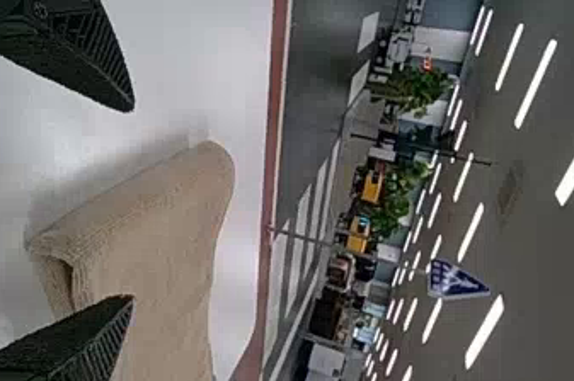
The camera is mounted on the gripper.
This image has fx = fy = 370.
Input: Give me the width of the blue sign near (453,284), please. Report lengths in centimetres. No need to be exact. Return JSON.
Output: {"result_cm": 44}
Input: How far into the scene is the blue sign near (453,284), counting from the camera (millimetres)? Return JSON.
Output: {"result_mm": 3103}
